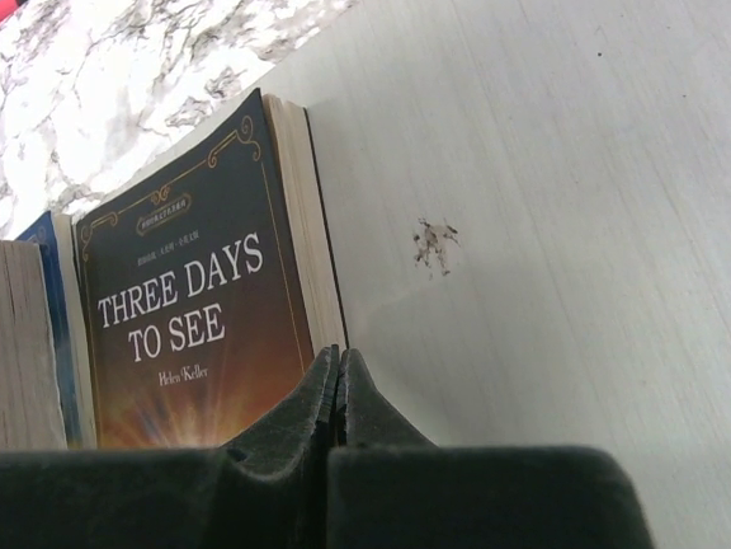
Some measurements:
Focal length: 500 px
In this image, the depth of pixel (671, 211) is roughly 5 in.
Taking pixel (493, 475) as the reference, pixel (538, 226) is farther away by 4 in.
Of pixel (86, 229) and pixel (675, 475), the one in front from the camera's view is pixel (675, 475).
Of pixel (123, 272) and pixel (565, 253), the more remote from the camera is pixel (123, 272).
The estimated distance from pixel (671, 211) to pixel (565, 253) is 1 in.
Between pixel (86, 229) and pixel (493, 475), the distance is 10 in.
